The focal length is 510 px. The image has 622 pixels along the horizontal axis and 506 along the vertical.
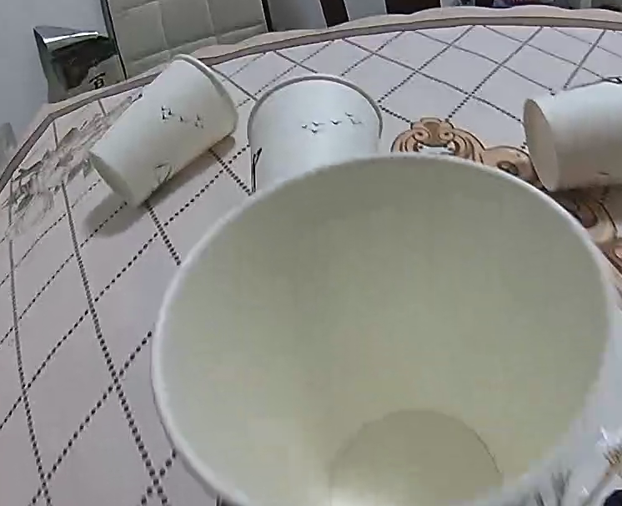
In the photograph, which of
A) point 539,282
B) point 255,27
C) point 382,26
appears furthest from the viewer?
point 255,27

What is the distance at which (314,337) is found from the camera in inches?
5.34

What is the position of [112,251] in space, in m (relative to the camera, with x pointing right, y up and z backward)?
(-0.127, 0.006, -0.314)

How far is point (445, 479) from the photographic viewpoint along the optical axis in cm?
13.7

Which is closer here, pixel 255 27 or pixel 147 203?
pixel 147 203

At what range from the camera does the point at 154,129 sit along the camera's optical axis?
315mm

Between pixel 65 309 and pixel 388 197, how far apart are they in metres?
0.241

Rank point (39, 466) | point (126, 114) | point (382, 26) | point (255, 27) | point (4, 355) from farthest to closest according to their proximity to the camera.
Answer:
1. point (255, 27)
2. point (382, 26)
3. point (126, 114)
4. point (4, 355)
5. point (39, 466)

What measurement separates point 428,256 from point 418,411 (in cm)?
5.3

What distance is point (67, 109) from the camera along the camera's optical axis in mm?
554

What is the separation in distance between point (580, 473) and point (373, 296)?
4.06 inches

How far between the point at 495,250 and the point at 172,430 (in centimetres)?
7.9

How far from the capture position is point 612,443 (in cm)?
15.6

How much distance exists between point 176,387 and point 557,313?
0.076 meters

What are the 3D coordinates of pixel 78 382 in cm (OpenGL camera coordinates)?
(-12.4, -5.9, -24.4)

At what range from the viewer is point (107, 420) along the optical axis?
0.729 ft

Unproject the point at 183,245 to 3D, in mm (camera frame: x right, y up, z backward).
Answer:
(-75, 7, -298)

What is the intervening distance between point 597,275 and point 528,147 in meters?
0.216

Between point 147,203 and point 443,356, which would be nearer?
point 443,356

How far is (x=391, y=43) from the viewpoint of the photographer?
45.3cm

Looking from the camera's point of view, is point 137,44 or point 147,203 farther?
point 137,44

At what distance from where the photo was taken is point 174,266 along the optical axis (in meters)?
0.286

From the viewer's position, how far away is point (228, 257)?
11.6 cm
